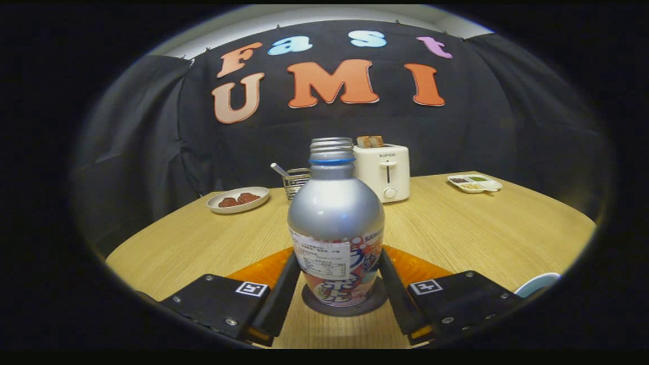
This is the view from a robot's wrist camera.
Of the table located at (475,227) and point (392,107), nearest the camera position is the table located at (475,227).
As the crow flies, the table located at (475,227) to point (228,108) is nine hundred thirty-one millimetres.
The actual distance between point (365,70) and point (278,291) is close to seven hundred seventy-three millimetres.
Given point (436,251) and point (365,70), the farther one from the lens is point (365,70).
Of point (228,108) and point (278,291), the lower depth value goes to point (278,291).
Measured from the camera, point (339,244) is ninety-four millimetres away.
